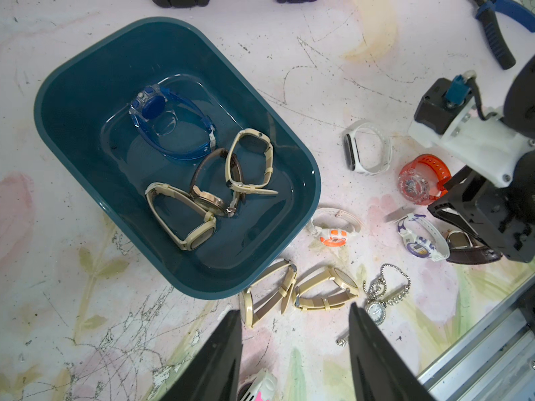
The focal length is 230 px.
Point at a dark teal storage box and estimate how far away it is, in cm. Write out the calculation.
Position in the image: (84, 87)
Edges: (88, 48), (276, 257)
Apparent size = √((276 - 88)² + (257 - 48)²) = 281 px
Actual size ≈ 24.6 cm
Distance from the camera = focal length · actual size / apparent size = 230 · 24.6 / 281 = 20.1 cm
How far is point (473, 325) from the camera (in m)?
0.294
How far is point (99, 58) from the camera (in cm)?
21.1
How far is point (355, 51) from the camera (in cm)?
33.3
